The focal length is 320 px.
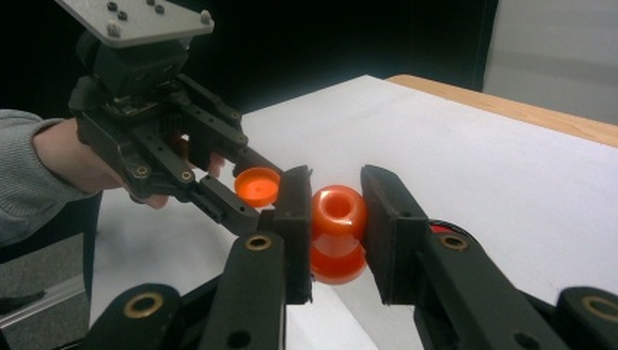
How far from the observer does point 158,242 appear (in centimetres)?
30.2

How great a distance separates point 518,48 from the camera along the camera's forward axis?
139.3 cm

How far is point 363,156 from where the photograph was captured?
0.379m

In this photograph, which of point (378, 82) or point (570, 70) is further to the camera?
point (570, 70)

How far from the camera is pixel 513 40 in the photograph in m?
1.392

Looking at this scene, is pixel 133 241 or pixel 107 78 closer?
pixel 107 78

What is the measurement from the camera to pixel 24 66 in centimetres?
67.9

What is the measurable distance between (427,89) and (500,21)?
1181 millimetres

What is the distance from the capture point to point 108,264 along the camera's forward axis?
0.936 feet

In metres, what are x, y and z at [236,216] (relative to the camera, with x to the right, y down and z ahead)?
(-0.038, 0.022, 0.168)

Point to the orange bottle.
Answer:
[338,232]

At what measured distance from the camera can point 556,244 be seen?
23.7 cm

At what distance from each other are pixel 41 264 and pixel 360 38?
1.502 metres

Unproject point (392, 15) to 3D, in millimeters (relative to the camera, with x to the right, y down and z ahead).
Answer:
(255, -481, 952)

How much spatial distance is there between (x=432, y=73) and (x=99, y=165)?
1.158 meters

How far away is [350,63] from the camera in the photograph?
93.0cm

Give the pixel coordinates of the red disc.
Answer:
(440, 228)

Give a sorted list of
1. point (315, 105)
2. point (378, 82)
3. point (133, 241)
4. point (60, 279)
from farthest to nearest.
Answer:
point (60, 279)
point (378, 82)
point (315, 105)
point (133, 241)

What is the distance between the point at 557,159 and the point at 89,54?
0.407 m
